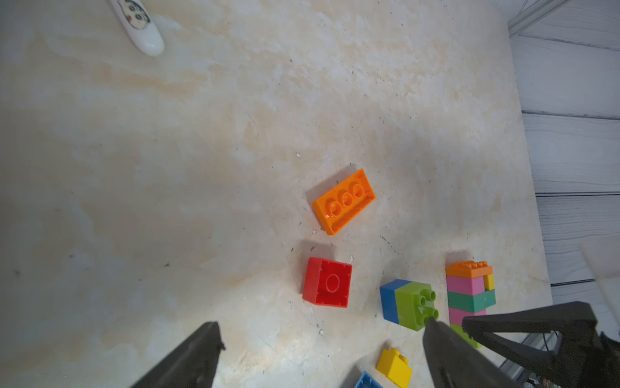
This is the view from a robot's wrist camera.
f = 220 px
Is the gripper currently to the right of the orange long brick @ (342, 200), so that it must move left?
nope
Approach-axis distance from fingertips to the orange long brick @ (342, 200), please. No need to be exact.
11 cm
